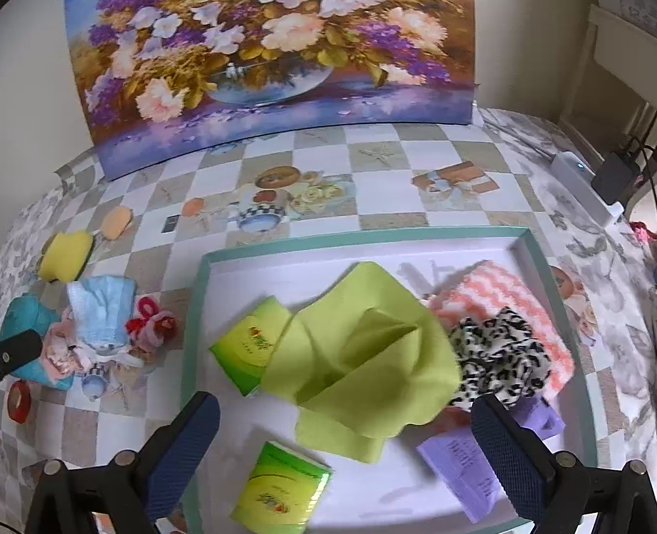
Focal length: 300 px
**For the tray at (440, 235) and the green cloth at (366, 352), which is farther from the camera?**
the tray

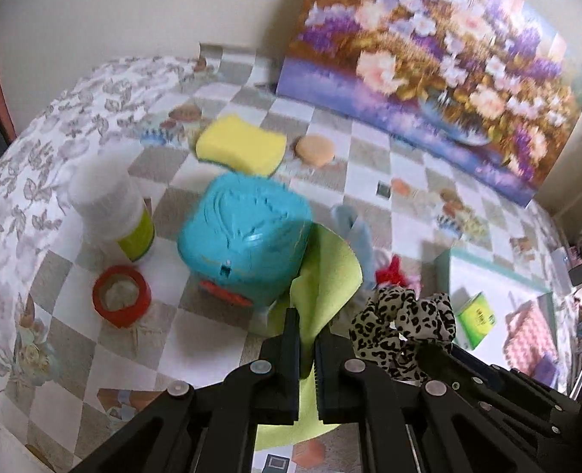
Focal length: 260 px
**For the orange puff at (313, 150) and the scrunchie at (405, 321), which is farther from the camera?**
the orange puff

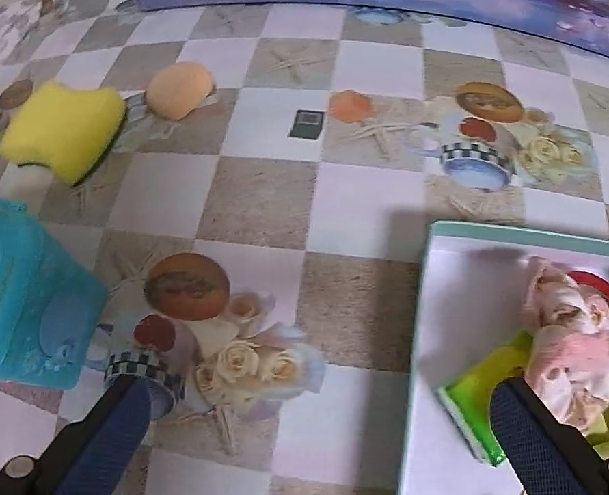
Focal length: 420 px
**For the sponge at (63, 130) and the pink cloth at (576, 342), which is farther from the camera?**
the sponge

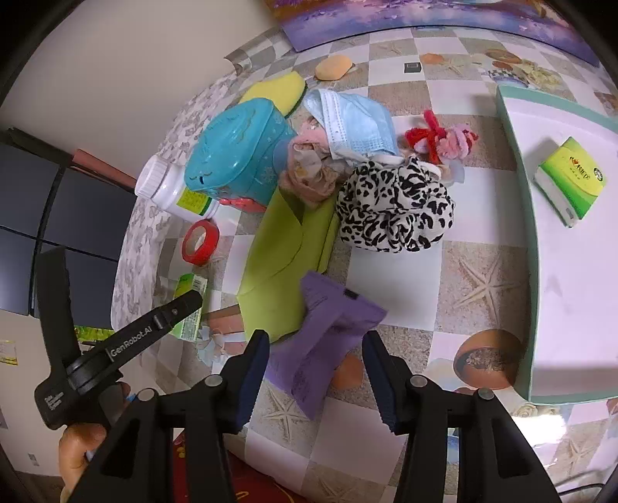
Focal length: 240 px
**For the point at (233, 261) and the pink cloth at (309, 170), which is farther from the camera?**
the point at (233, 261)

